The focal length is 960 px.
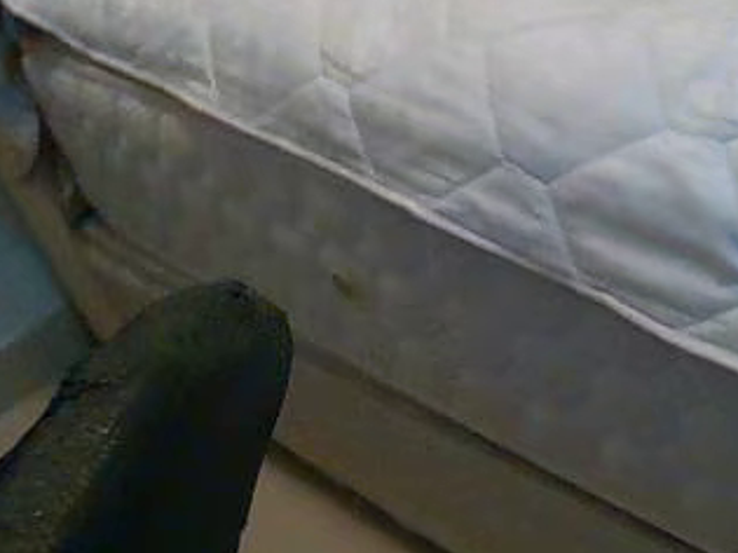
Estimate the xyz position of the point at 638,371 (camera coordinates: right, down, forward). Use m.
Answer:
(0.156, 0.056, 0.545)

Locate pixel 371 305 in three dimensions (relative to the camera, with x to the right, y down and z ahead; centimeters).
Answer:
(0.3, 2.4, 76.7)

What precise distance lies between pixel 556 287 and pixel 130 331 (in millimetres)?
490

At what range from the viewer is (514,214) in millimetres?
570

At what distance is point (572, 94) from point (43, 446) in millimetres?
518

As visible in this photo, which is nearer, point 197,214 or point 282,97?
point 282,97

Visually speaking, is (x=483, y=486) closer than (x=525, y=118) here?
No

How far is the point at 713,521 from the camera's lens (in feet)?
1.891

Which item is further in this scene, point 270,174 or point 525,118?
point 270,174

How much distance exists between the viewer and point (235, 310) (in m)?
0.097

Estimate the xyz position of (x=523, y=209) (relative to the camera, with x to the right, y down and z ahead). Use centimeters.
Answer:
(9.2, -3.9, 56.5)

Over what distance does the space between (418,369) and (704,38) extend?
0.350 meters

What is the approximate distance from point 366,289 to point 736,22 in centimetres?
34.5

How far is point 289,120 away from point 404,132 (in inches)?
4.79

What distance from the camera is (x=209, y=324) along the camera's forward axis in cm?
9.1

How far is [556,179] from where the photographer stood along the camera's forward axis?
54.7cm

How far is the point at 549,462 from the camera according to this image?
695mm

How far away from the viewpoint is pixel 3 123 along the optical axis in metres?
1.110

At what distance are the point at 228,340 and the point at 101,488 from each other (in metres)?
0.025

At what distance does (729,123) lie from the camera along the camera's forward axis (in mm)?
487

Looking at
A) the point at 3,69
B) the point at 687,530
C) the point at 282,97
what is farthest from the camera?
the point at 3,69

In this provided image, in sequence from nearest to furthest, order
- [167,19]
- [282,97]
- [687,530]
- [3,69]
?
[687,530], [282,97], [167,19], [3,69]

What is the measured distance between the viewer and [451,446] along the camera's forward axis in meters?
0.812
